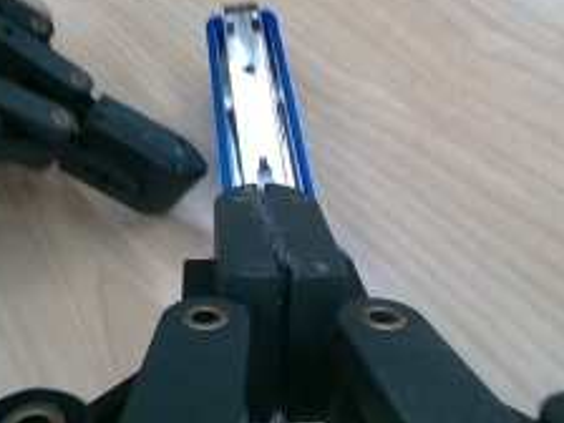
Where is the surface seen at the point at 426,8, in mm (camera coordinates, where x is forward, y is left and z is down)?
(251, -63, -90)

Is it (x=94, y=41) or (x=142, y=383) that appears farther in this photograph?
(x=94, y=41)

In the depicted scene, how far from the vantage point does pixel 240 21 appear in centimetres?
18.6

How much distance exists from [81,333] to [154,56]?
0.13 m

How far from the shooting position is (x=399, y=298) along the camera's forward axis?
0.17 meters

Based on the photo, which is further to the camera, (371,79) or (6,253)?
(371,79)

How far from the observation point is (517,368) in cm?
16.0

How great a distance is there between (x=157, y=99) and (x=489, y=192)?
13.0 cm

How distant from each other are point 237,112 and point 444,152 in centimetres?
8.1

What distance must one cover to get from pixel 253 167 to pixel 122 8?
0.483 ft

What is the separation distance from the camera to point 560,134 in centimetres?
20.9

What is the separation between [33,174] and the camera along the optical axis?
19.8 centimetres

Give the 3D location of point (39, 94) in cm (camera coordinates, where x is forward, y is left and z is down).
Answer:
(15.4, 7.2, -3.5)

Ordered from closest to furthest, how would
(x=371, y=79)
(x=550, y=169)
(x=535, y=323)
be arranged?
(x=535, y=323), (x=550, y=169), (x=371, y=79)

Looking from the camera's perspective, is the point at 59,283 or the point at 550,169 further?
the point at 550,169

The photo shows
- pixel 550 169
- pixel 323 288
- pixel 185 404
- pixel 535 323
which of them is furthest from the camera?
pixel 550 169

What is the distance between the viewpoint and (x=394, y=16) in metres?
0.25

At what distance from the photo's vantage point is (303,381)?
8.4 centimetres

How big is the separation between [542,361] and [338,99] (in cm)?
11.5

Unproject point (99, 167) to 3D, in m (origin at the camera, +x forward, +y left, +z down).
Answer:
(0.153, 0.053, -0.013)

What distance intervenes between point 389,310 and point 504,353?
10.2 centimetres

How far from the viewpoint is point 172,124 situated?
0.696ft

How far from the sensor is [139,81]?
0.23 m
